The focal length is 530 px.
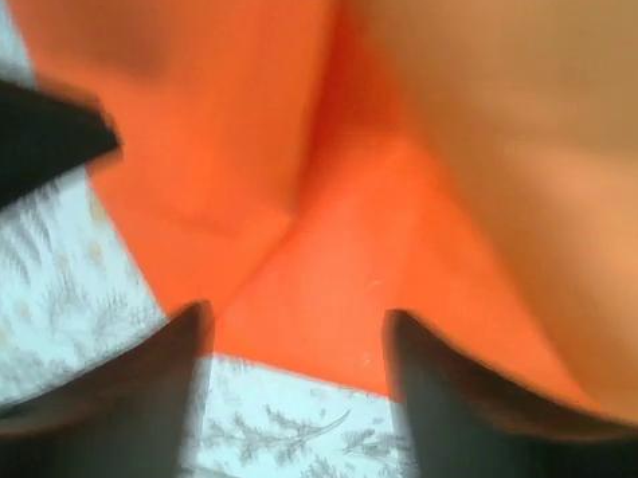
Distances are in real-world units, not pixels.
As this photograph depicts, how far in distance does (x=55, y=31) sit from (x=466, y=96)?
0.659ft

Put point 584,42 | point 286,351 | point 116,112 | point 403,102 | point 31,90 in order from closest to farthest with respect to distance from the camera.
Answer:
point 31,90, point 584,42, point 403,102, point 116,112, point 286,351

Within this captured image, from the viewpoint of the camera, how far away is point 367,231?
23.4 cm

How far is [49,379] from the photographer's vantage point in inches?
14.09

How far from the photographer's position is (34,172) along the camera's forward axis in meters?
0.17

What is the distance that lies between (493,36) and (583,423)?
16.1cm

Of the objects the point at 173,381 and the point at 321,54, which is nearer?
the point at 173,381

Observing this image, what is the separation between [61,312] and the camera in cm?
33.1

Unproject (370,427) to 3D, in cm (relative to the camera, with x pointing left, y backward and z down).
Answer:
(-2.6, -26.6, 9.6)

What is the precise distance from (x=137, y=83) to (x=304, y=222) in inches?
3.96

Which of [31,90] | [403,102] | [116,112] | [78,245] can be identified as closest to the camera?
[31,90]

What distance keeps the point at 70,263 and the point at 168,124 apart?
0.426ft

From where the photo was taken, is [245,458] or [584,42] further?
[245,458]

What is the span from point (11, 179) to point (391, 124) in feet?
0.46

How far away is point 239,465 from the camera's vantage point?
12.23 inches

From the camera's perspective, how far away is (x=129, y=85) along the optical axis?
245 millimetres

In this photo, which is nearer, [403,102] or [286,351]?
[403,102]

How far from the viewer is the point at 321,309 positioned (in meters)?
0.26

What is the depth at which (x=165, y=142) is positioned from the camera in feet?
0.79

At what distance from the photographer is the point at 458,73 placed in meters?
0.20

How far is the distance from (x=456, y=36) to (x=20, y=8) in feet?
0.71

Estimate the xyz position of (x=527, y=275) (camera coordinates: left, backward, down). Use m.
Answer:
(-0.082, -0.211, 0.015)

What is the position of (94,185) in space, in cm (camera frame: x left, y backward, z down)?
(12.0, -27.9, -2.8)
